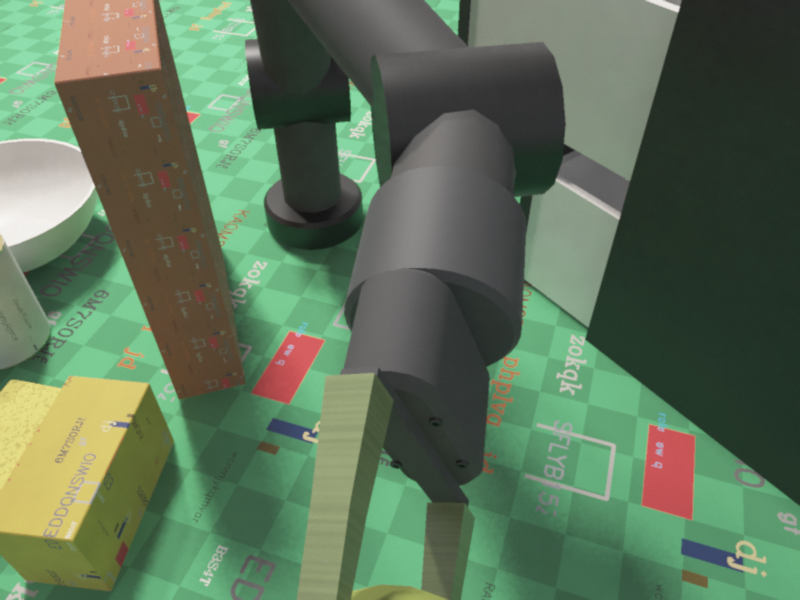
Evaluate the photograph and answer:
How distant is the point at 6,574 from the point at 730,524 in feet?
1.659

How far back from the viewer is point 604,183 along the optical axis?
0.642 metres

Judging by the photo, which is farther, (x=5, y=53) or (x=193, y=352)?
(x=5, y=53)

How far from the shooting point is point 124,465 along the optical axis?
45.0cm

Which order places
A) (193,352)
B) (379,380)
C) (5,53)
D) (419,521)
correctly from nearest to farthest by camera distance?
(379,380) < (419,521) < (193,352) < (5,53)

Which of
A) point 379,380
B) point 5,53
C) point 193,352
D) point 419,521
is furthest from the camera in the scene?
point 5,53

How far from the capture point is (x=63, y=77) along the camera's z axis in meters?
0.363

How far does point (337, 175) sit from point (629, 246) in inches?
11.94

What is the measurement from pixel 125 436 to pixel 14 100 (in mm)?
694

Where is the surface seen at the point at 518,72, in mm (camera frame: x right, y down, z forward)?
(57, -110, 322)

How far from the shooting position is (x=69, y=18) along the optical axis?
0.420 metres

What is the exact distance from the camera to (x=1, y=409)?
1.696 feet

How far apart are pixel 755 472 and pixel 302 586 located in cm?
45.0

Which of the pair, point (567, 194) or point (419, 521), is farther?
point (567, 194)

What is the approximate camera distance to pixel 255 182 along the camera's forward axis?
2.562ft

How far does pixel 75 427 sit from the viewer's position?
0.450 metres

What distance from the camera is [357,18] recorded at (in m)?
0.361

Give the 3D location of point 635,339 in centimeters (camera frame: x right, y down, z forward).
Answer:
(19.4, 3.3, 55.1)

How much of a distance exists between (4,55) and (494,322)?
106.5 cm

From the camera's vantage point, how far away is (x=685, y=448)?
0.523m

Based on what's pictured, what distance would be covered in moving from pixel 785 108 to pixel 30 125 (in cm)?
87.0

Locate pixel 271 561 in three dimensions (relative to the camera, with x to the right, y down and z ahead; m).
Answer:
(-0.089, 0.180, 0.460)
